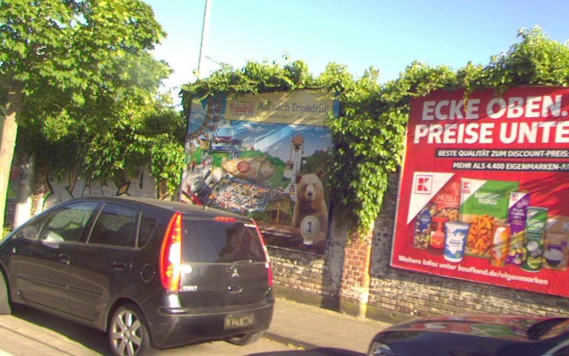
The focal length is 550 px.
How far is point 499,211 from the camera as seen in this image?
691 centimetres

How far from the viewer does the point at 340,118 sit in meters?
8.74

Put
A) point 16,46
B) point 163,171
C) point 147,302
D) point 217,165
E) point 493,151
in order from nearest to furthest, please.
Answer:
point 147,302 → point 493,151 → point 16,46 → point 217,165 → point 163,171

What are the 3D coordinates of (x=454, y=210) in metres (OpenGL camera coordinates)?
(2.35, -0.42, -7.33)

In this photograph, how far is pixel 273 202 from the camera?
31.1ft

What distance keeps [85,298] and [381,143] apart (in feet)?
14.2

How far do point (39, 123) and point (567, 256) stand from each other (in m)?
12.3

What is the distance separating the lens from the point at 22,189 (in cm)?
1415

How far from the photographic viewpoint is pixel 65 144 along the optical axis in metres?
13.6

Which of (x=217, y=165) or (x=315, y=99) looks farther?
(x=217, y=165)

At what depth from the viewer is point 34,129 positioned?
14170 mm

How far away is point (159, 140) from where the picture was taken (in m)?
11.4

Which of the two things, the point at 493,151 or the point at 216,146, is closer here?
the point at 493,151

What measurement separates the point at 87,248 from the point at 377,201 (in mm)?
3961

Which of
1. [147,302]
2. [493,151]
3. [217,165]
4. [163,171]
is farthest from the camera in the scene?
[163,171]

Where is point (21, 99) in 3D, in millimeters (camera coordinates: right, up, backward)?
(-4399, 1246, -10444)

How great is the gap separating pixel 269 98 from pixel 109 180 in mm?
4542

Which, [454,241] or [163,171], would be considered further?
[163,171]

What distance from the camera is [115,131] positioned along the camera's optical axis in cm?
1245

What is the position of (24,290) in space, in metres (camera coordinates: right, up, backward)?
(-2.87, -1.23, -6.63)

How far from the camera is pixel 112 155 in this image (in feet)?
40.2

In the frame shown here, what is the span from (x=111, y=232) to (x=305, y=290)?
3.86m

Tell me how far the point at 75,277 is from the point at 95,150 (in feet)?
23.5
